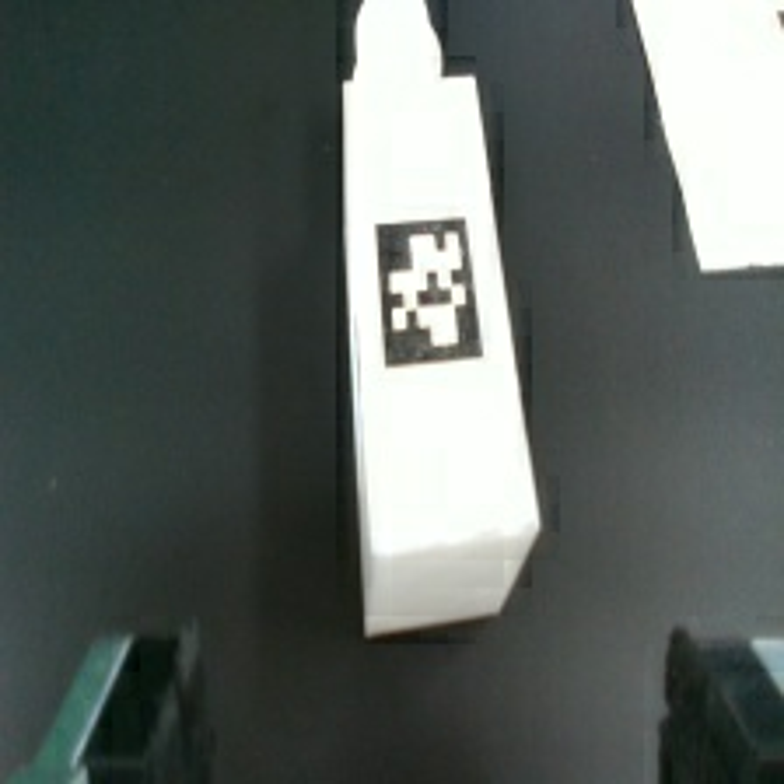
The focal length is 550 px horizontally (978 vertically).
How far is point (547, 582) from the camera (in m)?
0.128
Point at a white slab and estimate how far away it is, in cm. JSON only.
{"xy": [446, 495], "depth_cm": 10.1}
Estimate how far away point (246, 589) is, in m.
0.123
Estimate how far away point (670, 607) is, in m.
0.129
